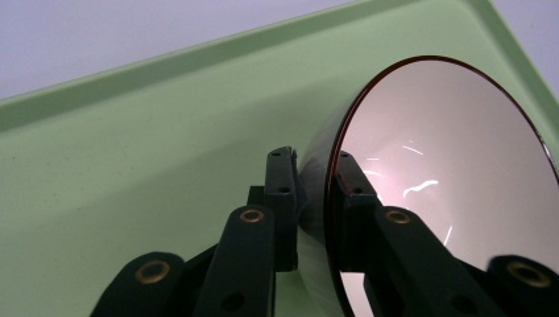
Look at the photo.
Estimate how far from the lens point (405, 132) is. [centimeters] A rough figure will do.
roughly 16cm
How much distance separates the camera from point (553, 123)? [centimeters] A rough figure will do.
roughly 23cm
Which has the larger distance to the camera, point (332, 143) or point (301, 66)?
point (301, 66)
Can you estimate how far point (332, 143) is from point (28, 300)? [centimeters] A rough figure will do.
roughly 13cm
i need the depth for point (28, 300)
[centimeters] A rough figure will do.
roughly 11cm
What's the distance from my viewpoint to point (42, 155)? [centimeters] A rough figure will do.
roughly 12cm
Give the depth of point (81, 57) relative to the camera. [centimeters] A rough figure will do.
roughly 14cm
